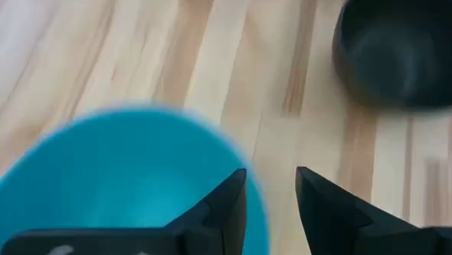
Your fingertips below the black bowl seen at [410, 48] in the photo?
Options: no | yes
yes

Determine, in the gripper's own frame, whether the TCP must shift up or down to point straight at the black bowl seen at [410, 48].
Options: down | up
up

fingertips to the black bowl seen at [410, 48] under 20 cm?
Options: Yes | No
No

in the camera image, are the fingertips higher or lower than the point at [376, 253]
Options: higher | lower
higher

